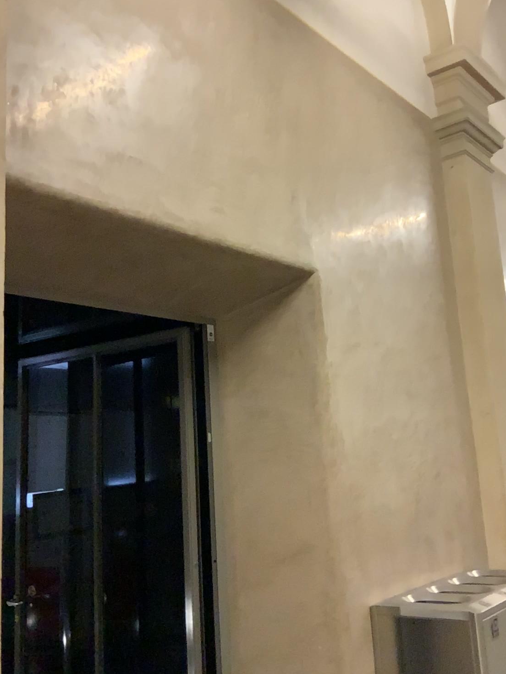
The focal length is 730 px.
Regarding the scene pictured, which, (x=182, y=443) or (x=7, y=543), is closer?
(x=182, y=443)

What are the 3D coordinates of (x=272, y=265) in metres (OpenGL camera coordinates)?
(0.10, 0.36, -3.64)

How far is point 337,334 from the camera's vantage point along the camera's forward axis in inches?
154

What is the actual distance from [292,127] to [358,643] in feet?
8.67

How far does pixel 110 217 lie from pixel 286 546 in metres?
1.90

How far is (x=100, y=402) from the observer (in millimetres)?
4323

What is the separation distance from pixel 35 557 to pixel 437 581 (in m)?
2.43

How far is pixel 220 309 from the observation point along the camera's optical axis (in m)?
3.91

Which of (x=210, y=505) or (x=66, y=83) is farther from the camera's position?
(x=210, y=505)

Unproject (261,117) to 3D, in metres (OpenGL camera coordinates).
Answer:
(0.05, 1.12, -3.69)

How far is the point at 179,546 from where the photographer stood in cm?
387

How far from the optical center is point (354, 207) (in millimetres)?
4293

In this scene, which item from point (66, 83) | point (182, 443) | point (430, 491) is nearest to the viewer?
point (66, 83)

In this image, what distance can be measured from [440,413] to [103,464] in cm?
219

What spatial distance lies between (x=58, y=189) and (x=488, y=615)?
276cm

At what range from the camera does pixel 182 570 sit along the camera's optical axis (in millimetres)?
3834

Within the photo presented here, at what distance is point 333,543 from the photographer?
142 inches

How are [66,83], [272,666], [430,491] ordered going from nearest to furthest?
1. [66,83]
2. [272,666]
3. [430,491]

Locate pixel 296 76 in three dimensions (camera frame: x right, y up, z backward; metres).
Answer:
(0.24, 1.46, -4.02)

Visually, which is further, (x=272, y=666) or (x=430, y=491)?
(x=430, y=491)

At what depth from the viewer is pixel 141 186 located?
2.94 meters

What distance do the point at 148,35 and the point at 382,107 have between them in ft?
7.23

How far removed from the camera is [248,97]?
11.9 feet
